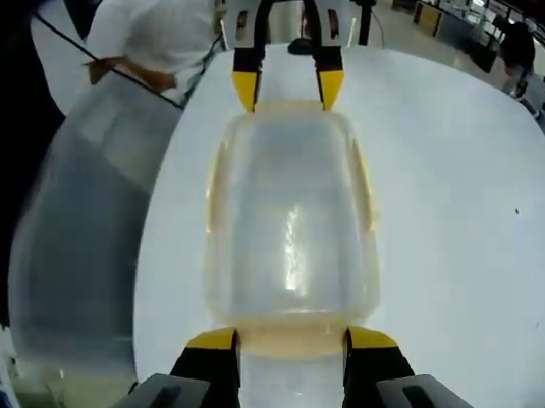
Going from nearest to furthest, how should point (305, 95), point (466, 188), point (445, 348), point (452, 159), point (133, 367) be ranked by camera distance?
point (445, 348) < point (133, 367) < point (466, 188) < point (452, 159) < point (305, 95)

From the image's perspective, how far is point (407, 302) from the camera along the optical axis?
6.70 inches

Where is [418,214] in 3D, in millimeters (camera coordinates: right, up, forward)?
(169, -8, 211)

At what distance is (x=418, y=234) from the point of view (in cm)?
20.0

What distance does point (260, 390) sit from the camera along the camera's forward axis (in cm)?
15.2

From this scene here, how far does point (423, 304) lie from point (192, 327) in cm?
24.7

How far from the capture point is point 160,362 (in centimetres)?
17.4

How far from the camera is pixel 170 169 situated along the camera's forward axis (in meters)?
0.292

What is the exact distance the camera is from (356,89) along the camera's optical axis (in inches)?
12.84

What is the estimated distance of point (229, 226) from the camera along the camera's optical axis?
0.191m

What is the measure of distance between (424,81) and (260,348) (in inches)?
21.78

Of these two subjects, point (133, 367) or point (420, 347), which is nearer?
point (420, 347)

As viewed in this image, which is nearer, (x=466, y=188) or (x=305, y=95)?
(x=466, y=188)

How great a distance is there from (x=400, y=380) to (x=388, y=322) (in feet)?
0.494

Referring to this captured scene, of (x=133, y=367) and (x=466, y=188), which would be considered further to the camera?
(x=466, y=188)

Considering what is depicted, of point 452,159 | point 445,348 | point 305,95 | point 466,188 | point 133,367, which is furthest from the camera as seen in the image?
point 305,95

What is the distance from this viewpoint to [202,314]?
19.6 centimetres

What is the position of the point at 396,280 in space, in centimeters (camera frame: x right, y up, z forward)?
(12.6, -7.6, 18.3)

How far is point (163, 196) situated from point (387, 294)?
297 mm

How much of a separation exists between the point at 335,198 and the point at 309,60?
1.223ft

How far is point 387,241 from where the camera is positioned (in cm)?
20.3

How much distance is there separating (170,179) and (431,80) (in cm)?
57.4

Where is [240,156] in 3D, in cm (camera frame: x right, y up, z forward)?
(-3.2, 4.9, 21.3)
